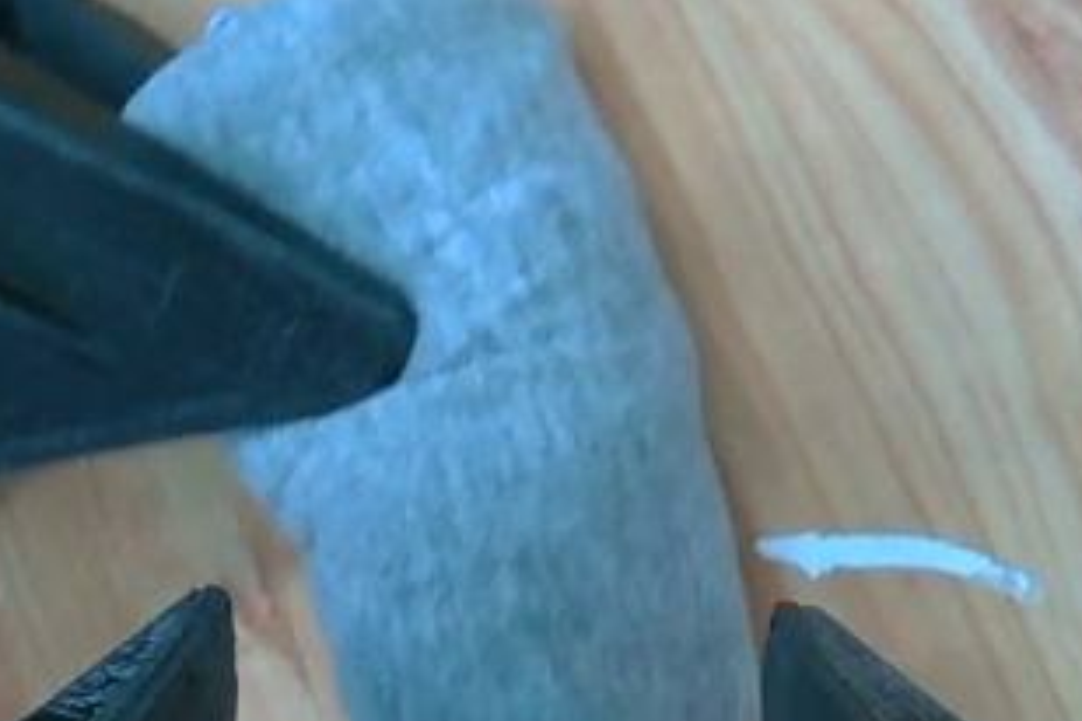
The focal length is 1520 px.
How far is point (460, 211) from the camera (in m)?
0.168
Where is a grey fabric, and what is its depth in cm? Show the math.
Location: (495, 502)
Edge pixels: (247, 479), (686, 336)
Apparent span = √((686 − 247)² + (479 − 336)²) = 462 px
Physical span ≈ 5.4 cm
Distance = focal length × physical span ÷ apparent span = 1520 × 5.4 ÷ 462 = 17.8 cm
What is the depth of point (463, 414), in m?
0.165
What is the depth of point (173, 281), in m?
0.165
